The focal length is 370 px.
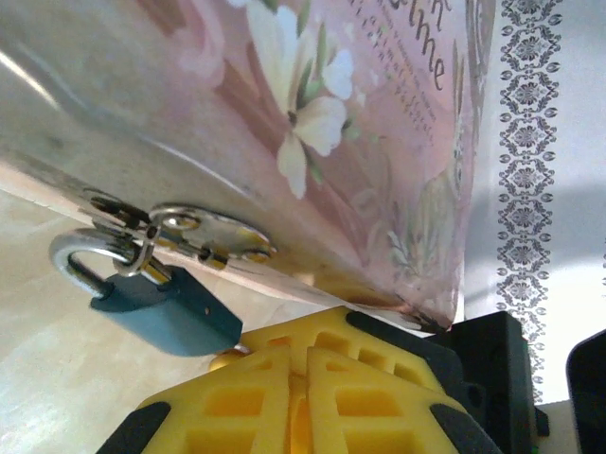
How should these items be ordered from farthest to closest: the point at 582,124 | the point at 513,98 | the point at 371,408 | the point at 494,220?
1. the point at 494,220
2. the point at 513,98
3. the point at 582,124
4. the point at 371,408

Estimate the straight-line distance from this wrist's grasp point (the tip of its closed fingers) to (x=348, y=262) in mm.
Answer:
30

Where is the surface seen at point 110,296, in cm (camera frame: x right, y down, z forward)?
(-3.8, 1.3, 7.5)

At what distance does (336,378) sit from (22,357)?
8.7 cm

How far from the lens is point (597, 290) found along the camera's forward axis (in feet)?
1.717

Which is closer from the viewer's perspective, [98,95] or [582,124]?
[98,95]

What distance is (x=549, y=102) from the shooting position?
509mm

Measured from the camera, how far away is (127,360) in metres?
0.125

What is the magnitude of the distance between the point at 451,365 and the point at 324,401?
6.4cm

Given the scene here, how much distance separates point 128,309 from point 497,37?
628 millimetres

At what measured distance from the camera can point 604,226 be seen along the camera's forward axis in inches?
19.80

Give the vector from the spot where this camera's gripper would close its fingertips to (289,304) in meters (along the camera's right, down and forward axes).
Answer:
(-0.005, 0.005, 0.106)

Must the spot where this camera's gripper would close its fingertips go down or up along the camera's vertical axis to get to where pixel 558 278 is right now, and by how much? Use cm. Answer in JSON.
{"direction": "down", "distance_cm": 3.8}

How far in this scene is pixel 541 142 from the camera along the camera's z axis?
52.4 cm

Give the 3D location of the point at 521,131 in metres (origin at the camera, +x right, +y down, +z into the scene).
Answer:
(0.326, -0.142, 0.535)

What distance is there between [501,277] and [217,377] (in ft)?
2.039

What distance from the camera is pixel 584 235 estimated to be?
20.36 inches

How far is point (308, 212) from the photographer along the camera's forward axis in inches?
2.74

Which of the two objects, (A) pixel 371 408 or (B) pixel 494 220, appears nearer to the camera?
(A) pixel 371 408

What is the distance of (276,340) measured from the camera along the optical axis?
0.329 feet

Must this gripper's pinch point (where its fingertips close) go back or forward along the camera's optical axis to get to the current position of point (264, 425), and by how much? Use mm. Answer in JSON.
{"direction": "back", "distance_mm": 35}

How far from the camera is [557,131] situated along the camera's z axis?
1.676ft

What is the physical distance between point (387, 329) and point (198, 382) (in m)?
0.061

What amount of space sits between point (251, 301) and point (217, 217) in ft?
0.390

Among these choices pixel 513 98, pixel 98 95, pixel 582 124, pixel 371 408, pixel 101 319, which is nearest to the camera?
pixel 98 95

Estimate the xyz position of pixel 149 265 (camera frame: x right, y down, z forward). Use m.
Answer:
(-0.027, 0.006, 0.067)

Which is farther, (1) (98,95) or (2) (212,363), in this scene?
(2) (212,363)
